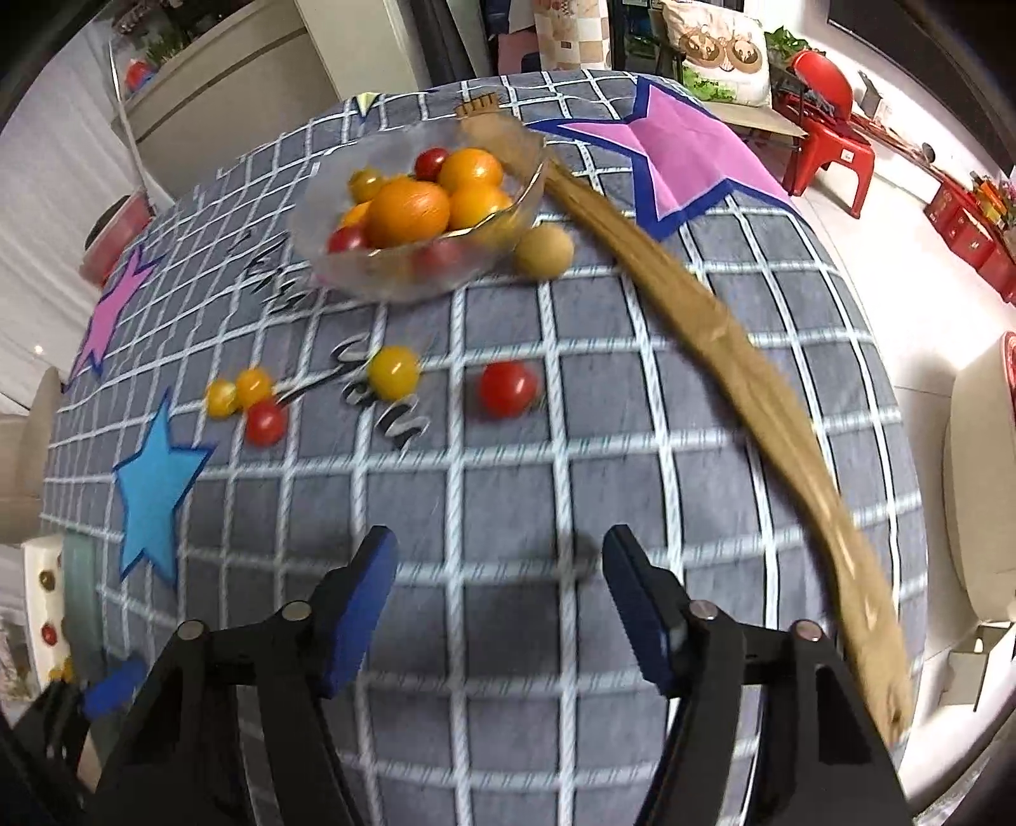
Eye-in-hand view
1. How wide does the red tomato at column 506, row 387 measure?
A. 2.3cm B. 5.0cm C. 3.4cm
A. 2.3cm
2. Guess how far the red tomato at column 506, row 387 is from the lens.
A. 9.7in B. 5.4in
B. 5.4in
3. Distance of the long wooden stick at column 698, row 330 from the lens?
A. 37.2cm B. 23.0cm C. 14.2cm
C. 14.2cm
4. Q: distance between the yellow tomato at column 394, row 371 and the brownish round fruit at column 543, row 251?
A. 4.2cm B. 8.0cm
B. 8.0cm
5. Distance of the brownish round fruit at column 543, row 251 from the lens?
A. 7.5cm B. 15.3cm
B. 15.3cm
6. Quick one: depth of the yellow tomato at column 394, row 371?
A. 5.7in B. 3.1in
A. 5.7in
